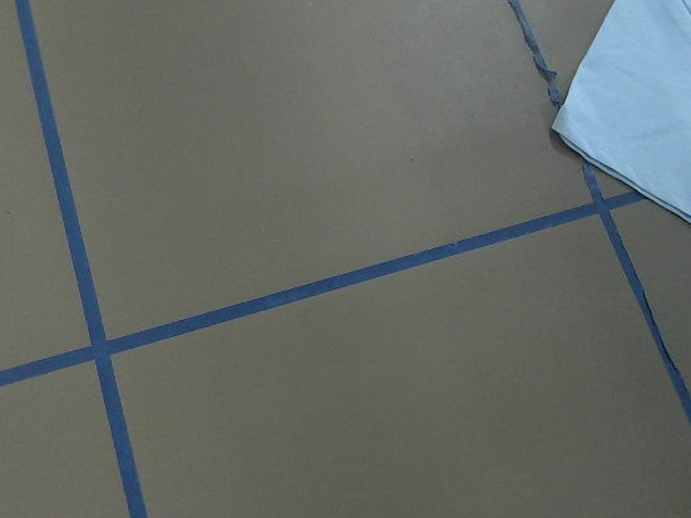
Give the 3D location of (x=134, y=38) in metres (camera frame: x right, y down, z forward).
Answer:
(-0.166, -0.174, 0.465)

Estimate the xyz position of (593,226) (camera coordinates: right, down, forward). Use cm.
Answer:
(20.4, -2.7, 47.5)

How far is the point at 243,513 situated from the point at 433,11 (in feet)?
1.408

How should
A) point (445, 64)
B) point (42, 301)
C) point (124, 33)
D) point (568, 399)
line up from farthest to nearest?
point (445, 64), point (124, 33), point (568, 399), point (42, 301)

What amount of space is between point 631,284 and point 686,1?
29.7 cm

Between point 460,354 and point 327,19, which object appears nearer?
point 460,354

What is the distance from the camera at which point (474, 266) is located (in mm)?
451

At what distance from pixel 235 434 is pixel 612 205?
0.351 metres

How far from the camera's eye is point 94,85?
45.0 cm

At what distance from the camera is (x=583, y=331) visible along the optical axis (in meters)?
0.449

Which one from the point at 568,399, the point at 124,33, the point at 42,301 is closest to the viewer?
the point at 42,301

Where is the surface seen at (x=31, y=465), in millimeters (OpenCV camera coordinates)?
(-201, 133, 375)

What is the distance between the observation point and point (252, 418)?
1.312 feet

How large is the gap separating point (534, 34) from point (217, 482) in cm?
45.1

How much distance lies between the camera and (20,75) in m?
0.444

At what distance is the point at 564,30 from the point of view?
1.721ft

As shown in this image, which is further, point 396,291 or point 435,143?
point 435,143

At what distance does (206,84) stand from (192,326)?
192 mm

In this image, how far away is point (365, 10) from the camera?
19.76 inches

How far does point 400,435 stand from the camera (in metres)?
0.410

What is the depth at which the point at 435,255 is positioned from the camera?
0.451 metres

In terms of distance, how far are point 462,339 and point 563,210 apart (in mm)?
142
